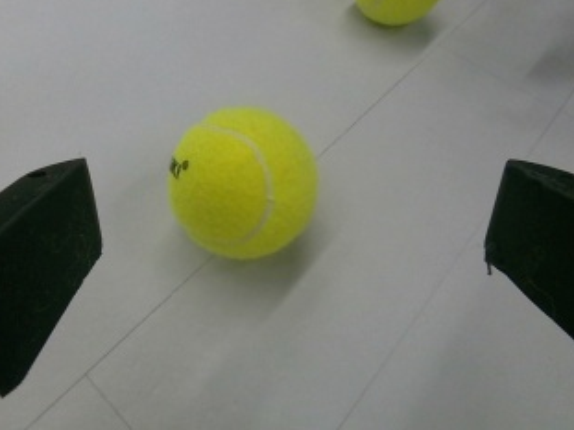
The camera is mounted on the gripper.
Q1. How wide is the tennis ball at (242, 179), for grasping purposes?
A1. ~6.1 centimetres

